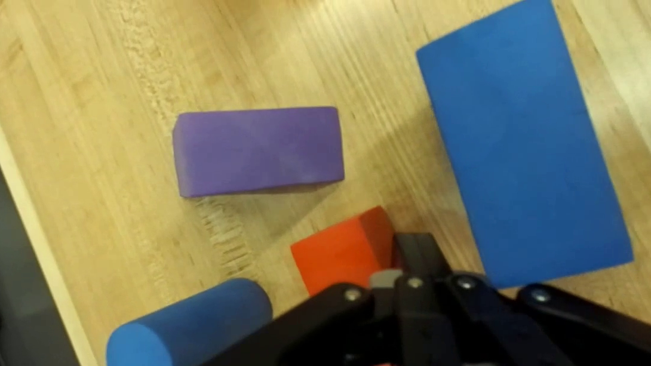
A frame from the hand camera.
Input: From the camera's view, which of the two is not the rightmost: the purple block at pixel x=259, y=153 or the large plain blue block at pixel x=528, y=149? Return JSON.
Output: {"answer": "the purple block"}
Input: With y measured upward from the image's bottom edge, is the y of the large plain blue block at pixel x=528, y=149 less than the y of the blue cylinder at pixel x=193, y=340? Return JSON.
Output: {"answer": "no"}
Input: With 12 o'clock as straight ahead, which is closer to the direction of the blue cylinder at pixel x=193, y=340 for a viewer in front of the camera looking back at it: 9 o'clock or 3 o'clock? Return JSON.
Output: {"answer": "3 o'clock"}
Input: From the camera's spot, on which side of the red block at pixel x=336, y=247 should I tell someone to look for the large plain blue block at pixel x=528, y=149, right or left? Return JSON.
Output: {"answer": "right"}
Input: Which would a lidar pulse from the camera bounce back from sooner: the blue cylinder at pixel x=193, y=340 or the large plain blue block at pixel x=528, y=149? Return JSON.
Output: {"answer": "the large plain blue block"}
Input: If the camera image is displayed rotated a half-turn, which side, left or right, would the blue cylinder at pixel x=193, y=340 be on relative to the red block at pixel x=336, y=247? Return JSON.
Output: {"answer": "right"}
